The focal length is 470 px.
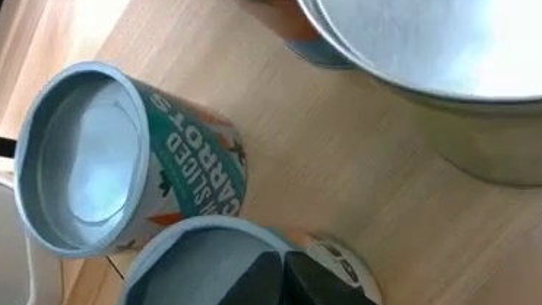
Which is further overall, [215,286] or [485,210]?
[485,210]

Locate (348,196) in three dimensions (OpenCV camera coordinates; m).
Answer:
(0.036, 0.021, 0.223)

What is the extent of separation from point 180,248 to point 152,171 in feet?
0.09

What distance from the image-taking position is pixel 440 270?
201mm

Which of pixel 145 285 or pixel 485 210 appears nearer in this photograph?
pixel 145 285

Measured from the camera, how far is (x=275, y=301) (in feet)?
0.25

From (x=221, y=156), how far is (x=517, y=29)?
0.463ft

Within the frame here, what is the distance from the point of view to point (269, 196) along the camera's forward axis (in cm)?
24.2

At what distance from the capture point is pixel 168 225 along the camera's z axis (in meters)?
0.17

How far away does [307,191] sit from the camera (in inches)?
9.18

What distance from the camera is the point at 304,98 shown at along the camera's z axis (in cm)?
24.1

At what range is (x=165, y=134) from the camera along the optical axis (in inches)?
6.06

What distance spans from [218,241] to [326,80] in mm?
126

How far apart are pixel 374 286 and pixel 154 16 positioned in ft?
0.68

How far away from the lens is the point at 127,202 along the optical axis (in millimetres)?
149

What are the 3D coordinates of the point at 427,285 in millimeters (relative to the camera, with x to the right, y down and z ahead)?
(66, 57, 202)

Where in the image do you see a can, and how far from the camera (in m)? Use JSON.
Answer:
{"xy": [186, 286], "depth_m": 0.138}

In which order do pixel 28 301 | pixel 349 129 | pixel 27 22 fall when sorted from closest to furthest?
1. pixel 349 129
2. pixel 28 301
3. pixel 27 22
